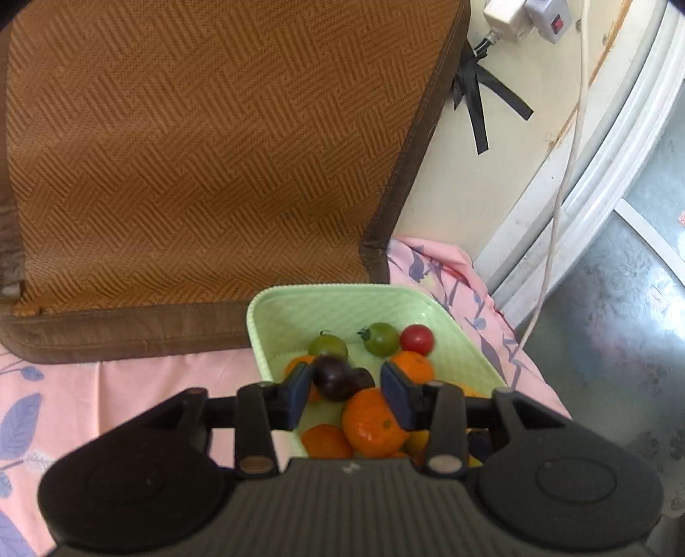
Query: camera-to-point (127, 391) minus camera-to-point (230, 531)? (in centimetres) Just the number.
Result: 11.5
Query: camera to point (332, 482) distance pls
(in centimetres) Just the number.
Result: 5.4
Query: How much distance separates the camera from point (499, 299)? (in centimetres) Just the number.
Result: 49.7
